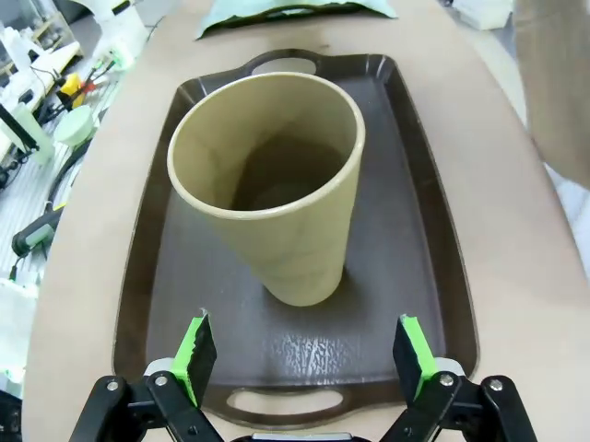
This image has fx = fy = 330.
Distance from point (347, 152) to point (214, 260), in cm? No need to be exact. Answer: Approx. 17 cm
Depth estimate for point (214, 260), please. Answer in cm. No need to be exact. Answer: Approx. 29 cm
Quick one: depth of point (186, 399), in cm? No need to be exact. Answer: Approx. 9 cm
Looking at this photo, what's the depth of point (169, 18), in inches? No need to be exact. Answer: Approx. 24 in
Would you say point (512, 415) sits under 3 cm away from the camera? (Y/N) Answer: N
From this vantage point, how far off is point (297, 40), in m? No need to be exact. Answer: Approx. 0.47 m
